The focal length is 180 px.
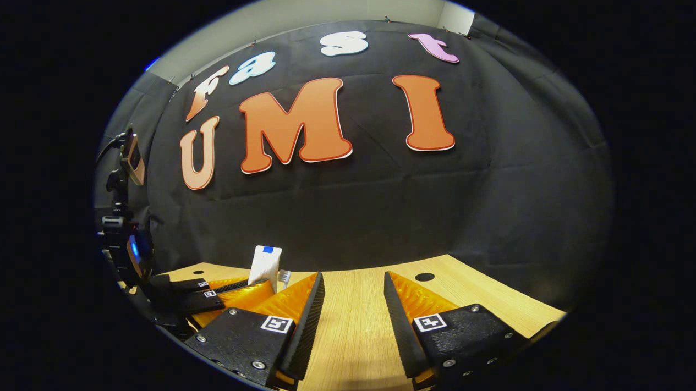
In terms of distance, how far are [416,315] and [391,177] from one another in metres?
0.438

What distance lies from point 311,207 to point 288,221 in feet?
0.302

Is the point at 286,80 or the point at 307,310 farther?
the point at 286,80

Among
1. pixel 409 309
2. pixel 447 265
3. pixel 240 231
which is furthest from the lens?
pixel 240 231

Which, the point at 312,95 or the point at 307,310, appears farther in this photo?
the point at 312,95

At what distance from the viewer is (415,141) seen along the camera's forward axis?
0.458 meters

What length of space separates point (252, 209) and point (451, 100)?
2.556 feet

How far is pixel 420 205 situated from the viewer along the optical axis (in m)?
0.485

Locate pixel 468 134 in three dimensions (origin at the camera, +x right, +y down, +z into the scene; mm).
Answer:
(387, -228, 439)

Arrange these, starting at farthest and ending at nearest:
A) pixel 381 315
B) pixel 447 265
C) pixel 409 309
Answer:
pixel 447 265 → pixel 381 315 → pixel 409 309

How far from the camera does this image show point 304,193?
50.1 centimetres

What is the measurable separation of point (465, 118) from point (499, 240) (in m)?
0.511

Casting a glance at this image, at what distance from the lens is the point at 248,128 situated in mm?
477

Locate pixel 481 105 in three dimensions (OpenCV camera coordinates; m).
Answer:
(0.481, -0.377, 0.419)

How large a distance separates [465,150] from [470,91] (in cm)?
29.7

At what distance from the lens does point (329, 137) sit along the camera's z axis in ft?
1.547

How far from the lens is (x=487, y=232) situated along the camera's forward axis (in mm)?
463

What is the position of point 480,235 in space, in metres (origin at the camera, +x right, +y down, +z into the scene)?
(0.460, 0.155, 0.470)

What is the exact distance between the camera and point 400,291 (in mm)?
105

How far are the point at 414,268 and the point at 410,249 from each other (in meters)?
0.075

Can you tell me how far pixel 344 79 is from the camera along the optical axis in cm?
45.1

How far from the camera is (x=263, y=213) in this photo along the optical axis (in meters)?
0.517
